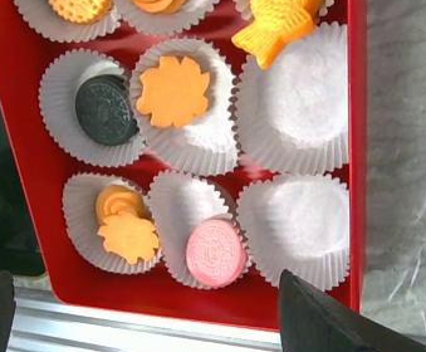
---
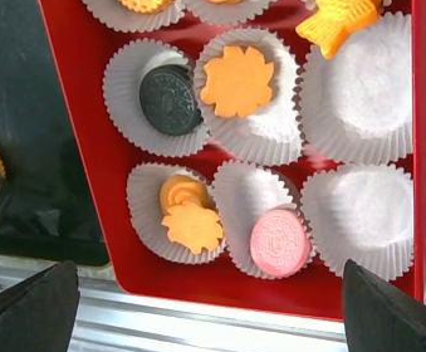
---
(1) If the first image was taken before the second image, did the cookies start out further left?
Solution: Yes.
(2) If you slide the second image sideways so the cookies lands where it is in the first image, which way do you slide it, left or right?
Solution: Left.
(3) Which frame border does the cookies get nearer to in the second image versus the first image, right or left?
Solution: Right.
